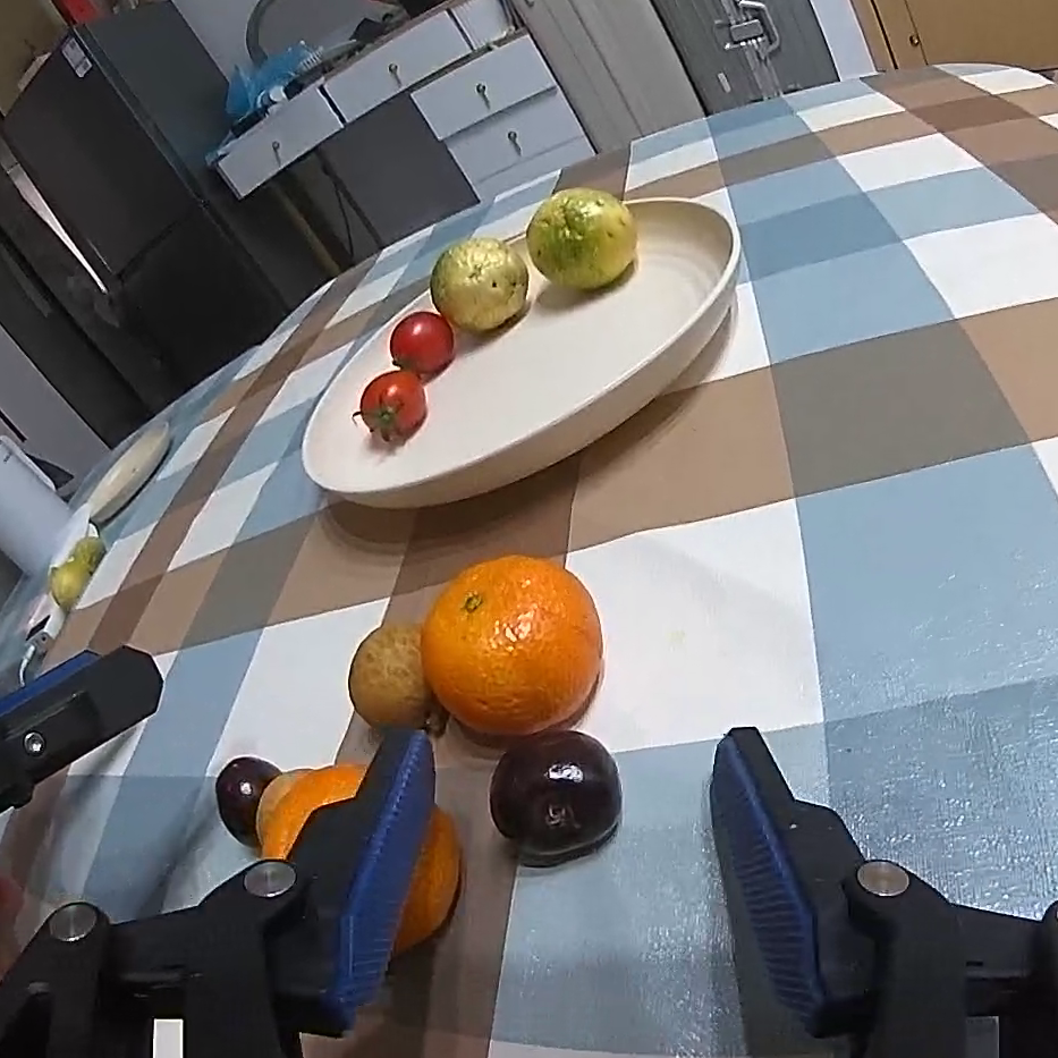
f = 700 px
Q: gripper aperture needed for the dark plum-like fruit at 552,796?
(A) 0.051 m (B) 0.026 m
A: B
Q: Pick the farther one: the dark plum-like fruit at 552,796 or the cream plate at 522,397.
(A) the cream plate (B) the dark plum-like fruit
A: A
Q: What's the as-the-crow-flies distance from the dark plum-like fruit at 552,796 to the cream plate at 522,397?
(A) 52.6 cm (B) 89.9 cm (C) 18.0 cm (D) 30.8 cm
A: C
